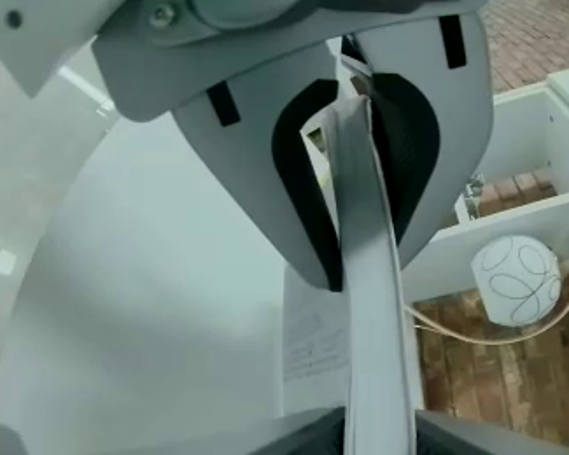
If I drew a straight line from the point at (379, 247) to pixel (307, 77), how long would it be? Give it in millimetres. 69 mm
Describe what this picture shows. A grey gripper with black pads holds a thin, pale, upright item above a white surface, with a brick-patterned floor and a white object decorated with looping lines on the right.
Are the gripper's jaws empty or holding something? Holding something
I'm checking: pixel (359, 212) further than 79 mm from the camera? yes
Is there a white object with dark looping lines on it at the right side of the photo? Yes, a white object with dark looping lines is on the right.
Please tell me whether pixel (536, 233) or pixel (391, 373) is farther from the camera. pixel (536, 233)
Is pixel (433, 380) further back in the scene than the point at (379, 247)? yes
